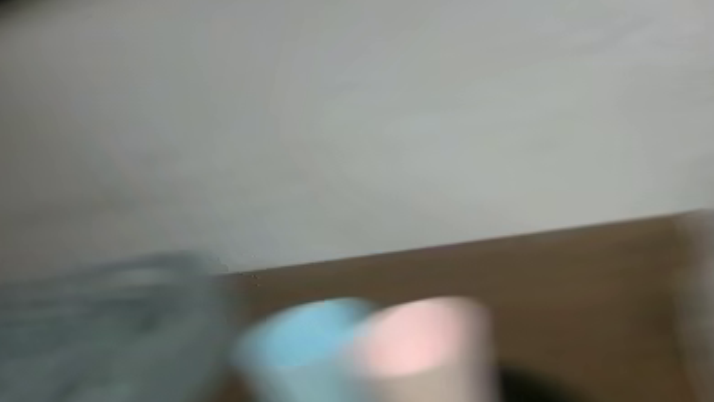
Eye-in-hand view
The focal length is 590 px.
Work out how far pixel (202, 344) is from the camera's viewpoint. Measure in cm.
56.9
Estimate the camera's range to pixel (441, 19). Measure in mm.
586
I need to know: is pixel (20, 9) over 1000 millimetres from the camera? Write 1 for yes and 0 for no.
0
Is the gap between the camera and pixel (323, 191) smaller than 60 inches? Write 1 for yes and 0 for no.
1
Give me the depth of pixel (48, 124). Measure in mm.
806
